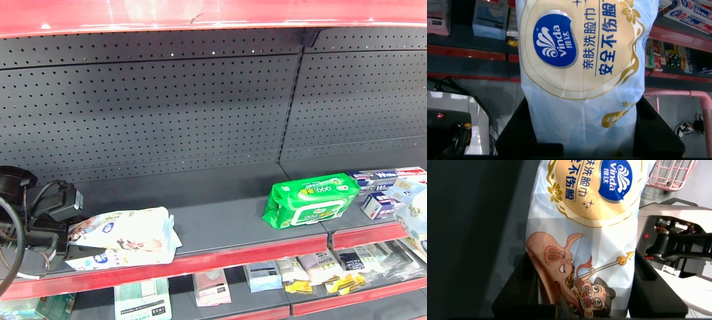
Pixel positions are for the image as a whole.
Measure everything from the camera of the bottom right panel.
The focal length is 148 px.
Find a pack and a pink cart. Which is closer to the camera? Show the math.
Pack: pixel (582, 249), depth ≈ 8.7 cm
Pink cart: pixel (676, 173), depth ≈ 102.8 cm
Depths: 8.7 < 102.8
Closer to the camera: pack
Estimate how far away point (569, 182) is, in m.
0.09
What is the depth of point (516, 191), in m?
0.22
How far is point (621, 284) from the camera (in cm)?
8.4
